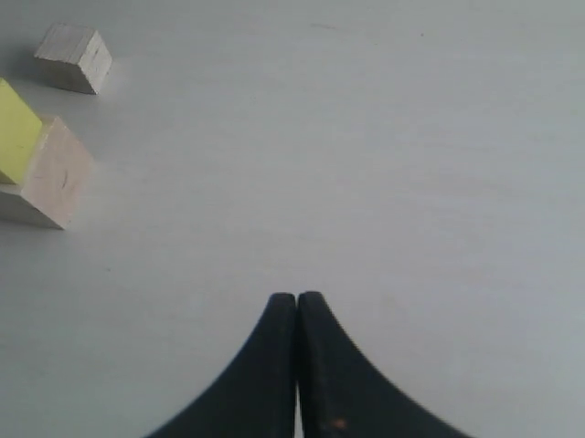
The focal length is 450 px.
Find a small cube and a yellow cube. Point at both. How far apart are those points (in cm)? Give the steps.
Small cube: pixel (74, 57), depth ≈ 46.2 cm
Yellow cube: pixel (21, 125), depth ≈ 36.0 cm
Difference across the image ≈ 8.7 cm
Depth difference = 46.2 - 36.0 = 10.2 cm
Total distance = √(difference across the image² + depth difference²) = √(8.7² + 10.2²) = 13.4 cm
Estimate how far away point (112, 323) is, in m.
0.396
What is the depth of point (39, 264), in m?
0.419
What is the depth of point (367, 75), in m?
0.510
